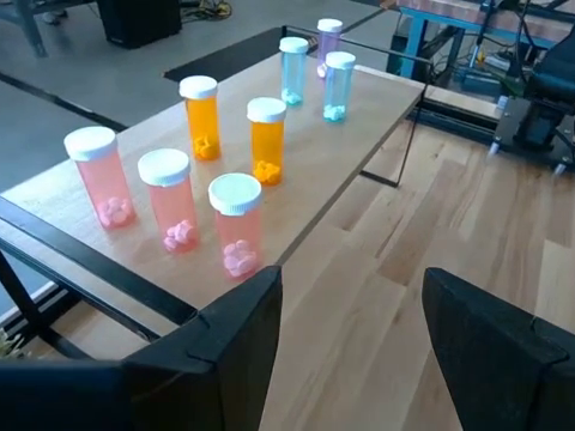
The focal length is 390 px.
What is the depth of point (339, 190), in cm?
31.2
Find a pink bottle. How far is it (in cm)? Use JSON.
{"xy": [163, 163], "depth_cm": 20.8}
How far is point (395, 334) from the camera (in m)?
0.382
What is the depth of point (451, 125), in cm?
69.4
